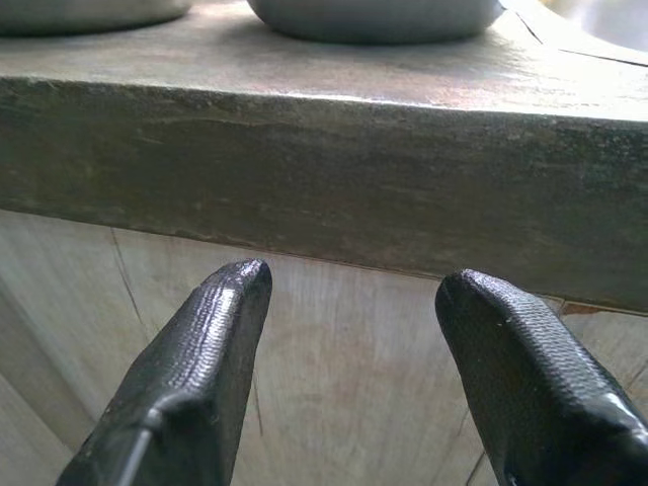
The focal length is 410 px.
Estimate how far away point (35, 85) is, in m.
0.179
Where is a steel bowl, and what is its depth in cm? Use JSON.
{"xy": [329, 20], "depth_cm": 20.3}
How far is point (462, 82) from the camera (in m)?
0.165
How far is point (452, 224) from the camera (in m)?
0.167
